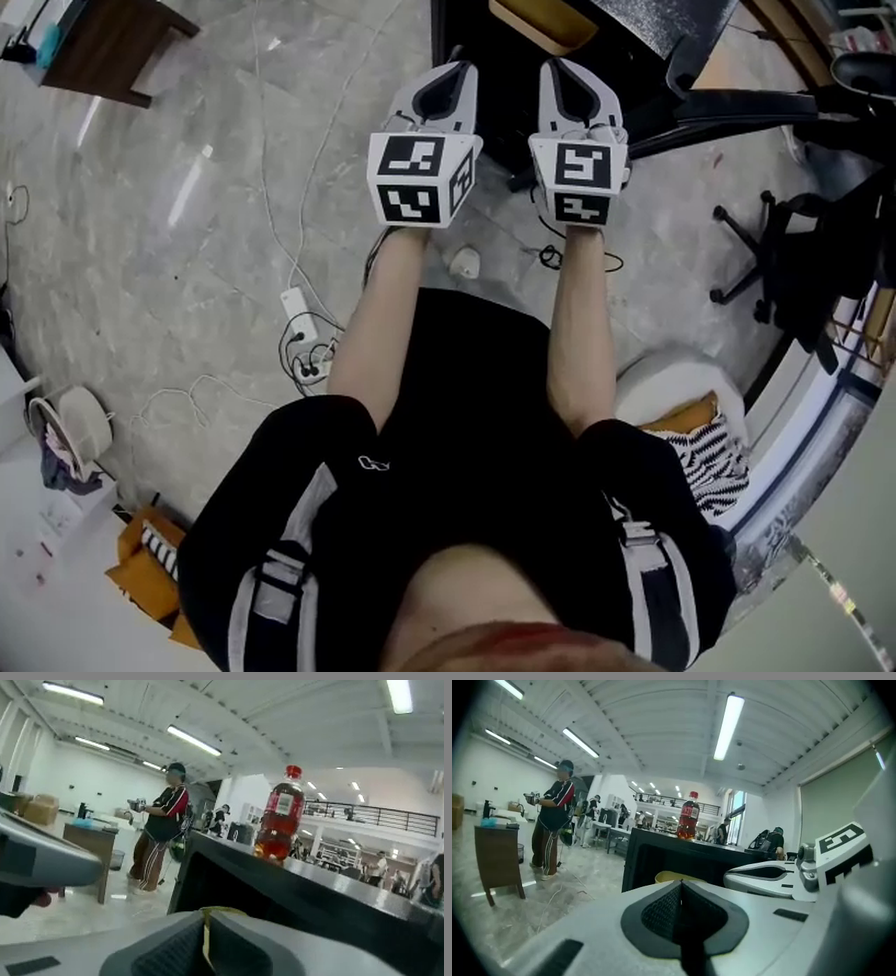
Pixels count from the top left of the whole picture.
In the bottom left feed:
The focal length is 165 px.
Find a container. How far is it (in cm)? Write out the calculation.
Location: (274, 816)
Endpoints: (265, 807), (300, 819)
Size in the image = √((300 − 265)² + (819 − 807)²) = 37 px
Actual size ≈ 5.8 cm
Depth = focal length × actual size / size in the image = 165 × 5.8 / 37 = 25.9 cm
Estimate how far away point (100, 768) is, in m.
4.302
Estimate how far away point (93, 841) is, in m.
1.308
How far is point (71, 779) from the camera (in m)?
4.036
